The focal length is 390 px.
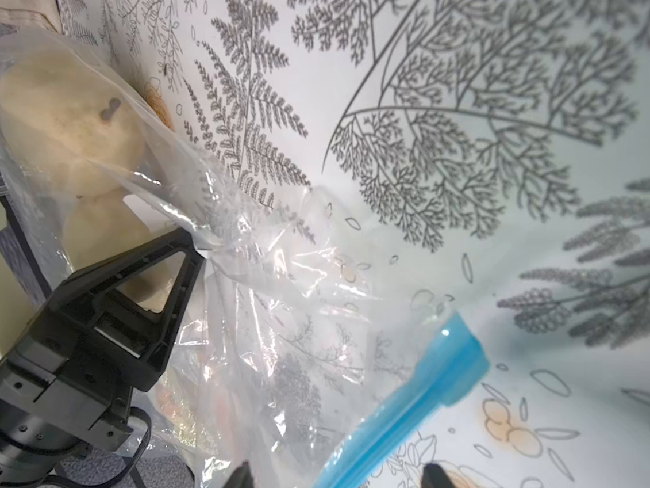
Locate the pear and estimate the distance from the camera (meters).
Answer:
[61, 115], 0.210 meters

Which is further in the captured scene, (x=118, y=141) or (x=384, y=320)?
(x=118, y=141)

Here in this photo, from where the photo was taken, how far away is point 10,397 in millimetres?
183

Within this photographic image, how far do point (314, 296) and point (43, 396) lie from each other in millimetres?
141

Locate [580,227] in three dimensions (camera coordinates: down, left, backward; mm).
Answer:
(-3, -51, -76)

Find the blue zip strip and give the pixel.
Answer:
(420, 396)

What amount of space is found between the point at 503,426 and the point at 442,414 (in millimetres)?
22

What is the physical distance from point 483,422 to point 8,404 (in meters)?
0.230

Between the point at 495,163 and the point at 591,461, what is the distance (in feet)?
0.231

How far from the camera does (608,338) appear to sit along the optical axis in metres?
0.078

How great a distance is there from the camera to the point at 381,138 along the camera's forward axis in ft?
0.354

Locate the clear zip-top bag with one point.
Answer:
(283,301)

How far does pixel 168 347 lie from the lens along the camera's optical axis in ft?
0.698

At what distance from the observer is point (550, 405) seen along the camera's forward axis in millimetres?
93

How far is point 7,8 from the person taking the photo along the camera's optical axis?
0.313 meters

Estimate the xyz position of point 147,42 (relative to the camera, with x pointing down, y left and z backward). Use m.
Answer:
(-0.097, 0.092, -0.208)

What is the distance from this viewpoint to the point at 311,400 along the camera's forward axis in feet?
0.643

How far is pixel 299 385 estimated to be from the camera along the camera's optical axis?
0.200 metres

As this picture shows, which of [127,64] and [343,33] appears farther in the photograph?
[127,64]

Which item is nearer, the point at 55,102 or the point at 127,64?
the point at 55,102
